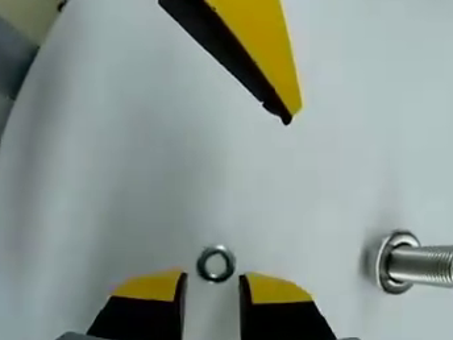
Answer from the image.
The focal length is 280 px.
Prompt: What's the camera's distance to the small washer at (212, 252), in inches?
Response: 5.2

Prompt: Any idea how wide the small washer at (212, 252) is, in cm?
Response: 1.9

